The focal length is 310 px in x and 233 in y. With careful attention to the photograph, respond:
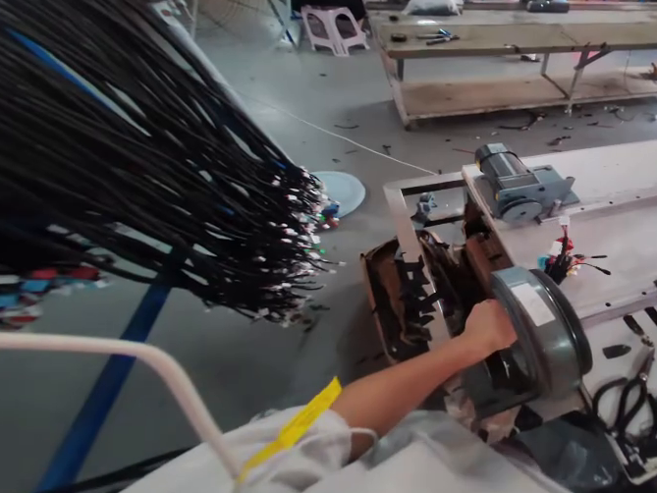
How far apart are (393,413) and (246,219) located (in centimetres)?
93.9

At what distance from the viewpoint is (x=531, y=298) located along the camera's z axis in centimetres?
34.0

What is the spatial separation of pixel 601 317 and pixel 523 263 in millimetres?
189

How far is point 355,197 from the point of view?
1.965 m

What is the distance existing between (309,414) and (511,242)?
515 millimetres

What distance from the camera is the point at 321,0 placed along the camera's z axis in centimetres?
279.5

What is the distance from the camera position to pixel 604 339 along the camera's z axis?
422 millimetres

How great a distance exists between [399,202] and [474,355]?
1.628 ft

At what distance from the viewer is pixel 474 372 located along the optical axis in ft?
1.593

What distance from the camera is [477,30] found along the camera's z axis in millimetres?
1311

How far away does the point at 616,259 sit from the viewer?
1.536 ft

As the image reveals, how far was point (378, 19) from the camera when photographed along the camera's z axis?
5.067ft

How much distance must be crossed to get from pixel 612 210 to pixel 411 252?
1.566ft

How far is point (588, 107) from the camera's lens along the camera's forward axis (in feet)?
5.689

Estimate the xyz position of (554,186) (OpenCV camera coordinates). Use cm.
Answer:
(42.6, -15.6, 53.9)

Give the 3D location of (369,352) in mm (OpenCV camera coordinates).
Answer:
(165, 589, 1531)

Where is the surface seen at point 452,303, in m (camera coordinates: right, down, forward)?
(0.321, 0.234, 0.924)
